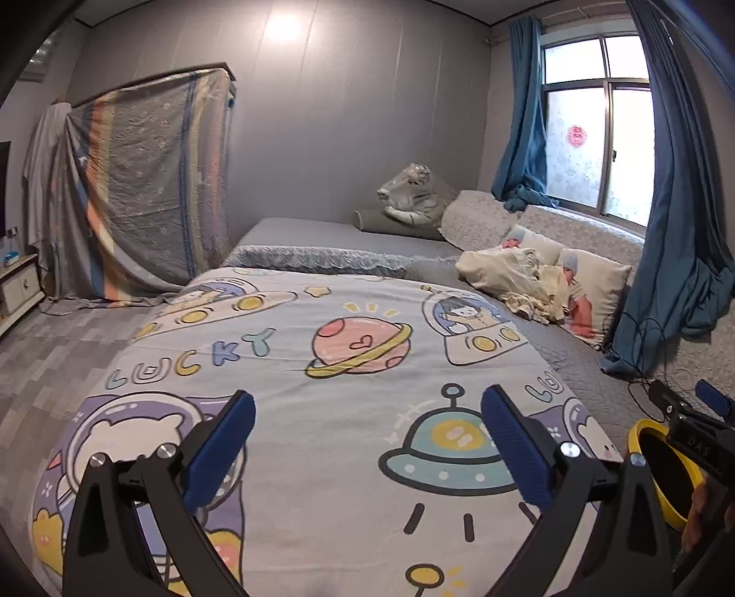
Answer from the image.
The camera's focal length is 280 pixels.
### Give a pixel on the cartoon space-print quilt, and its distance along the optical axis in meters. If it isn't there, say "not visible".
<349, 368>, 0.4 meters

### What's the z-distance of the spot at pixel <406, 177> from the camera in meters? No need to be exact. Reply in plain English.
It's 2.0 meters away.

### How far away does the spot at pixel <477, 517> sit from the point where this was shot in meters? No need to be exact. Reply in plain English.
Close to 0.2 meters.

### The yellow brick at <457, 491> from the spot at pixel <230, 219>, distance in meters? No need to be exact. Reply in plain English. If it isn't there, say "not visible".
not visible

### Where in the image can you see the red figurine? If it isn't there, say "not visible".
not visible

